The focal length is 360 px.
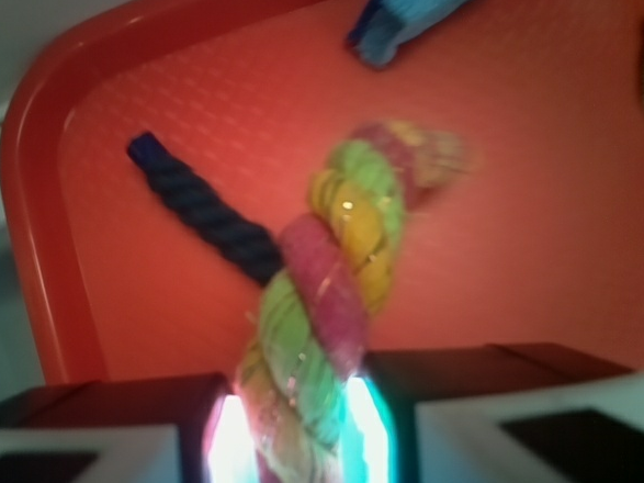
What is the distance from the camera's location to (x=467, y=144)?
144 mm

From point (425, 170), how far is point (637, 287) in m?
0.100

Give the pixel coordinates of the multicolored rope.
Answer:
(324, 317)

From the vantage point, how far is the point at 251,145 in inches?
5.60

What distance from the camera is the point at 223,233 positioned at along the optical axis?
0.135 meters

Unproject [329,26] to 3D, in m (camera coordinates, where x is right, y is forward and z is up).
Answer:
(0.003, 0.145, 0.086)

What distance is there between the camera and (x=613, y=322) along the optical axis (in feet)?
0.461

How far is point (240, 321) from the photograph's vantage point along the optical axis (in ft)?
0.448

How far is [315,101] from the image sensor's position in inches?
5.67

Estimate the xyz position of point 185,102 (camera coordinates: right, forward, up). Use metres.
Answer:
(-0.055, 0.143, 0.056)

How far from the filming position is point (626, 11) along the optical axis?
0.488ft

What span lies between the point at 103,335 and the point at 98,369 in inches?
0.54

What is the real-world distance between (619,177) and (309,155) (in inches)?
4.94

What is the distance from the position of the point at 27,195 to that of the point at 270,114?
0.335ft

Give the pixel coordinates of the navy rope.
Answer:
(205, 206)

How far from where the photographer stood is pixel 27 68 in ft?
0.436
